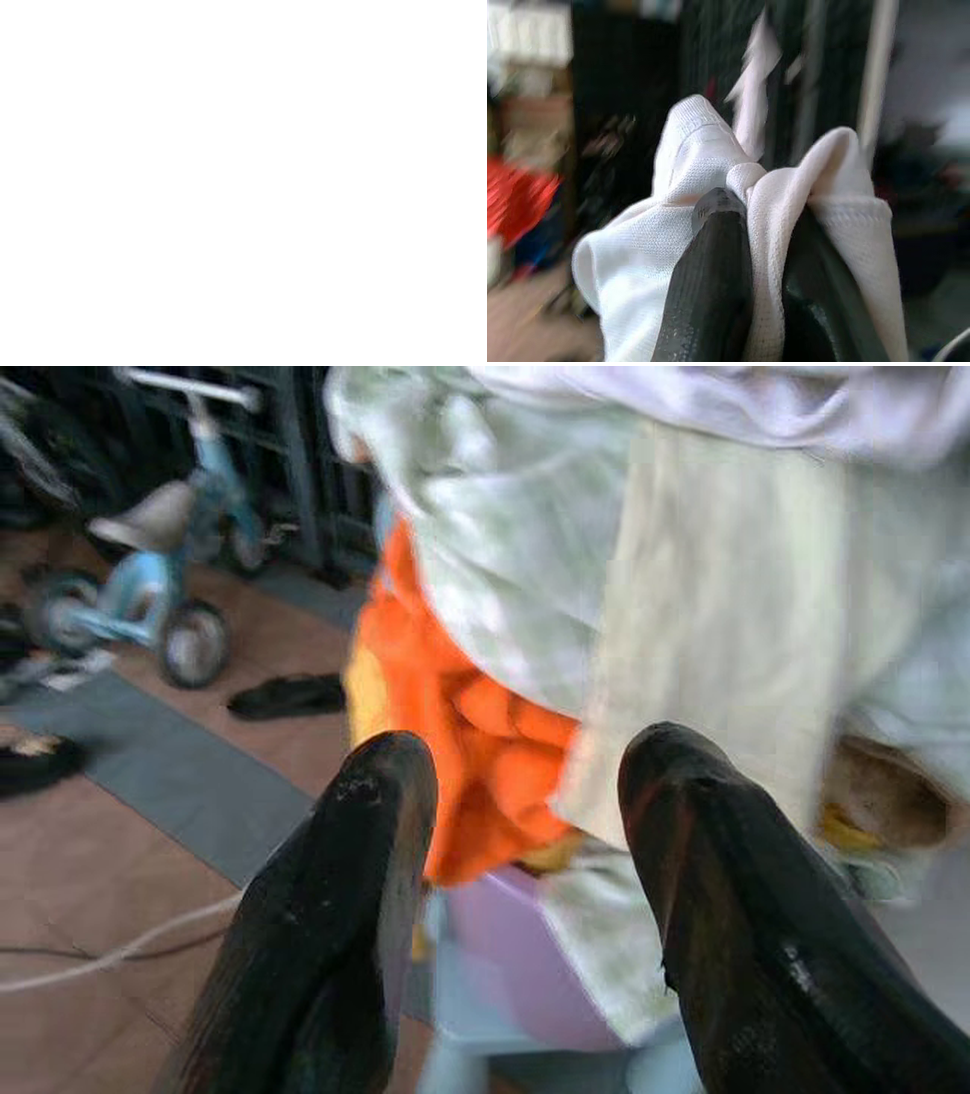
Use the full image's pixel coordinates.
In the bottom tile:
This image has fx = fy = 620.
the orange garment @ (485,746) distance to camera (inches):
10.9
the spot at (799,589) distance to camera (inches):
8.4
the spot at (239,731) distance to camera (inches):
43.8
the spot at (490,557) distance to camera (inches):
8.7
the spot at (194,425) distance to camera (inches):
47.4
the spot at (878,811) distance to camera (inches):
11.0
